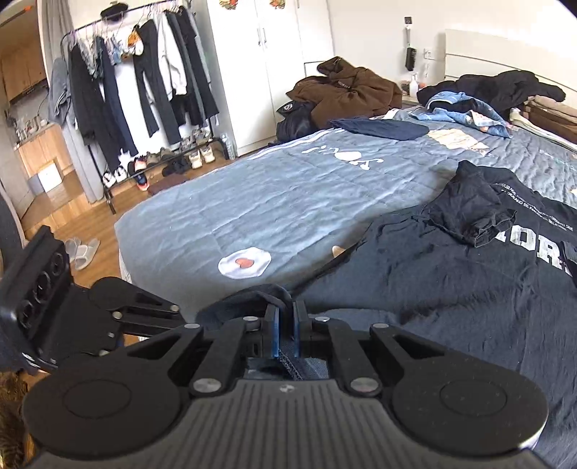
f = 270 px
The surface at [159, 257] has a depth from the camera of 0.414 m.
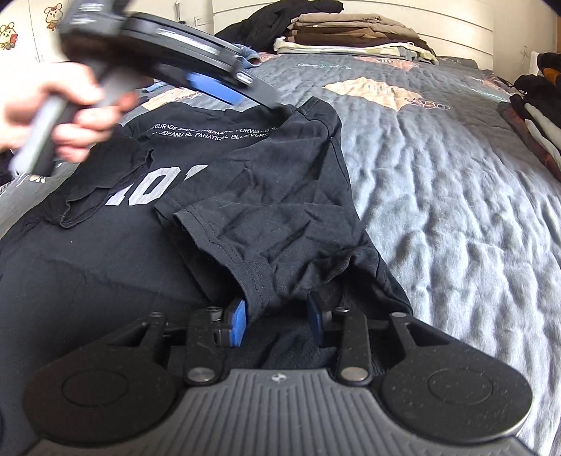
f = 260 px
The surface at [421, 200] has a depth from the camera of 0.220 m.
